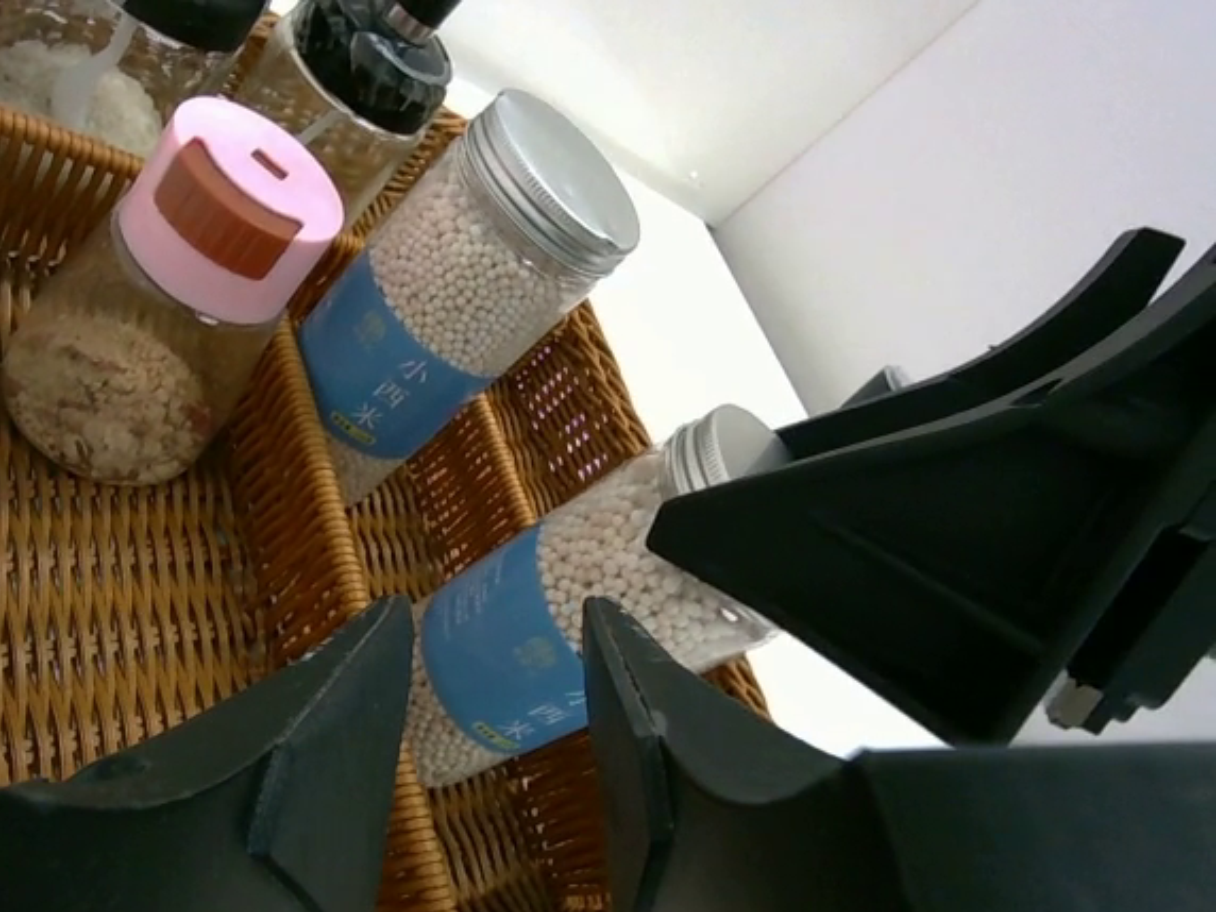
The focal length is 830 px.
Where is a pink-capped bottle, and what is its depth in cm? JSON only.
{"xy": [137, 349], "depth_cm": 22.2}
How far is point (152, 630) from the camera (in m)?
0.243
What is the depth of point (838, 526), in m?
0.165
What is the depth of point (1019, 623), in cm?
15.1
